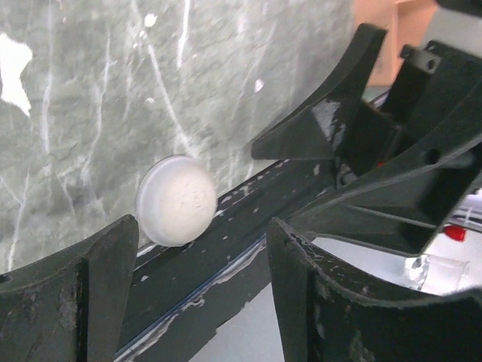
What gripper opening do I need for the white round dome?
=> 0.061 m
